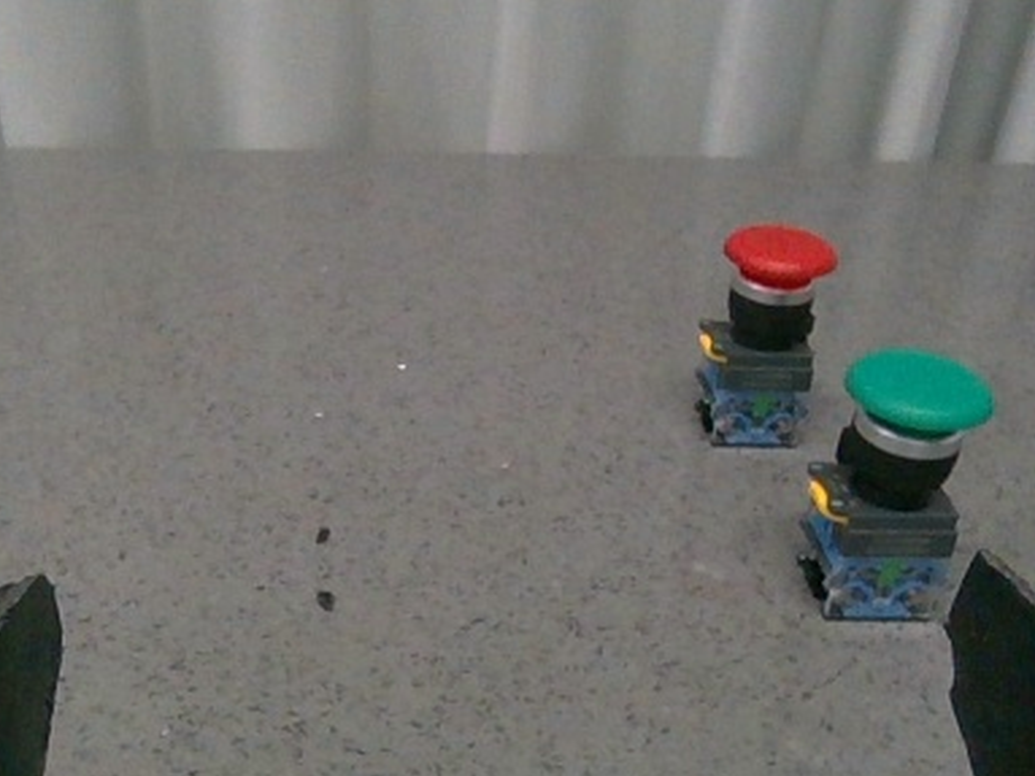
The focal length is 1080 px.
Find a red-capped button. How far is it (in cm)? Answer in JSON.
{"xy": [782, 258], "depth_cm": 37.1}
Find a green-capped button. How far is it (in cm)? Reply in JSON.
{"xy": [920, 393], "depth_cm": 29.2}
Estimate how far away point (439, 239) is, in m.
0.586
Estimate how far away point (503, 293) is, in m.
0.523
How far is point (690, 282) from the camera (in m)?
0.534
